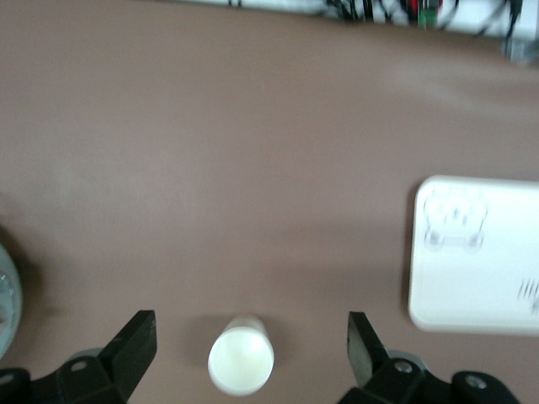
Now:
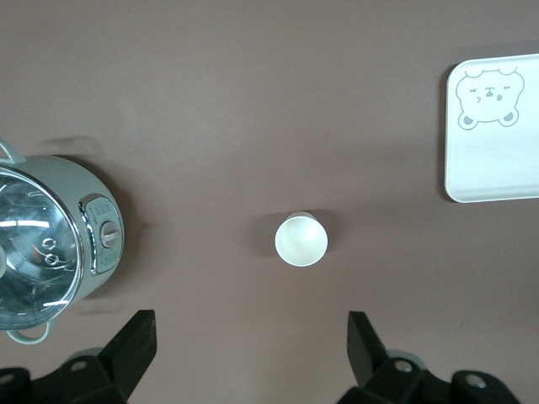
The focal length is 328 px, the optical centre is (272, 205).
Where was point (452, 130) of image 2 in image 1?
[419, 247]
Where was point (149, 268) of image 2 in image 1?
[43, 367]
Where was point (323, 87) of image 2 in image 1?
[289, 182]
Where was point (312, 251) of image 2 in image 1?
[255, 372]
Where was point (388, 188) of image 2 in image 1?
[348, 300]
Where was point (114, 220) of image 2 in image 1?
[7, 305]
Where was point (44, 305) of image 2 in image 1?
out of view
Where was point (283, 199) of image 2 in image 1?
[228, 299]
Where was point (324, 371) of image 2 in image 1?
out of view
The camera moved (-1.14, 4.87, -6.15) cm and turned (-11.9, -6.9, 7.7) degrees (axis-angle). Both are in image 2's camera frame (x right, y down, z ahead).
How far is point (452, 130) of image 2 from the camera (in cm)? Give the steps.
Same point in image 1: (419, 247)
Lens distortion: small
Without the rotation = (419, 247) rotated by (11.9, 6.9, -7.7) degrees = (470, 155)
Parallax in y = 155 − 130 = 25 px
Pixels from centre = 155 − 205 = -50 px
Depth = (focal length × move down − pixels from centre × move ahead) ÷ parallax = (328 × 4.87 − (-50) × (-6.15)) ÷ 25 = (1597.36 − 307.5) ÷ 25 = 1289.86 ÷ 25 = 51.6 cm
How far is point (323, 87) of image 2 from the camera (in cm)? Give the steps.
Same point in image 1: (289, 182)
Lens distortion: small
Without the rotation = (289, 182) rotated by (11.9, 6.9, -7.7) degrees = (322, 106)
Parallax in y = 106 − 87 = 19 px
Pixels from centre = 106 − 205 = -99 px
Depth = (focal length × move down − pixels from centre × move ahead) ÷ parallax = (328 × 4.87 − (-99) × (-6.15)) ÷ 19 = (1597.36 − 608.85) ÷ 19 = 988.51 ÷ 19 = 52.0 cm
